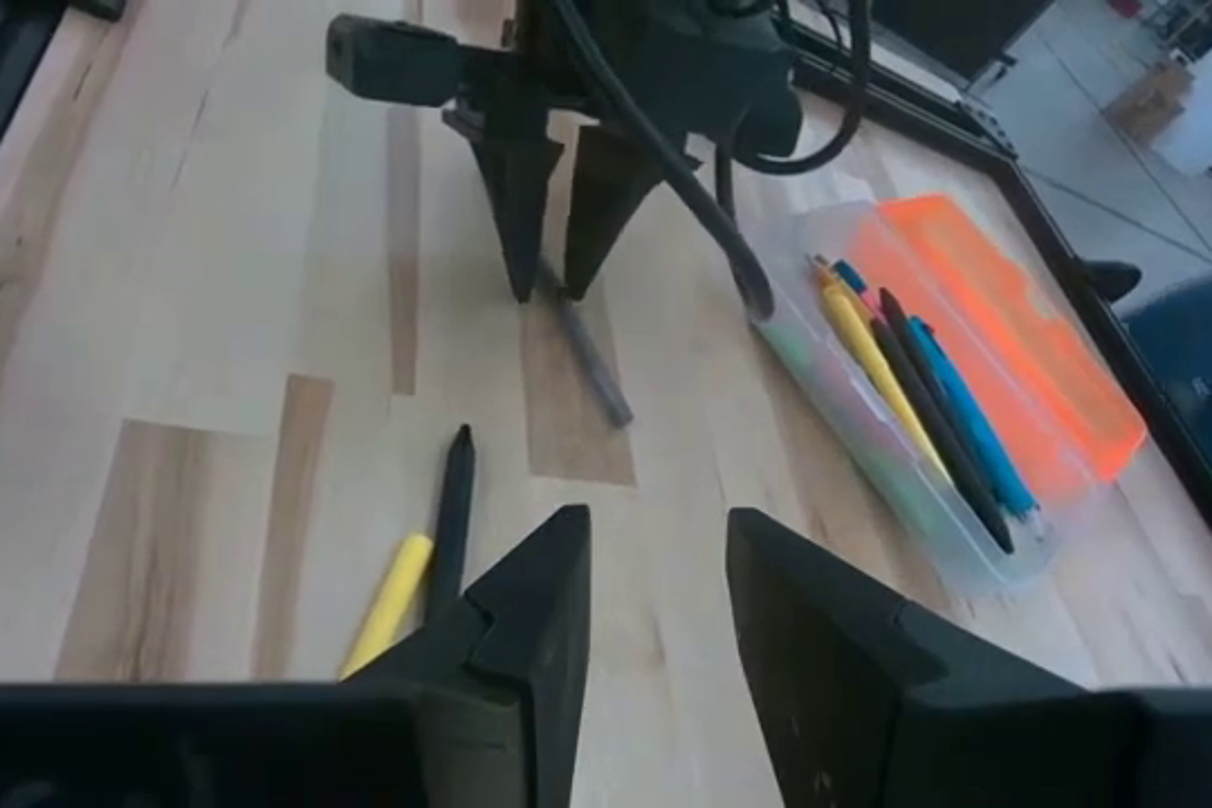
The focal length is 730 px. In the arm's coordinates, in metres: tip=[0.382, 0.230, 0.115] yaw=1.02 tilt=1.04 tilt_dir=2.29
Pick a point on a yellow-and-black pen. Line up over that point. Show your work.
Yellow-and-black pen: pixel (407, 584)
Going straight down, the gripper lands at: (415, 712)
Error right in the picture: about -0.009 m
Error up in the picture: about 0.036 m
Picture right, in the arm's axes = (cos(yaw), sin(yaw)) = (cos(1.02), sin(1.02)) = (0.523, 0.852)
Picture up, in the arm's axes = (-sin(yaw), cos(yaw)) = (-0.852, 0.523)
Move = error right * picture right + error up * picture up = -0.009 * (0.523, 0.852) + 0.036 * (-0.852, 0.523) = (-0.035, 0.011) m
Target = tip + move = (0.382, 0.230) + (-0.035, 0.011) = (0.347, 0.241) m
Distance to move = sqrt((-0.035)^2 + 0.011^2) = 0.037 m
Already lined up (within 0.02 m)? 0.037 >= 0.02, so no
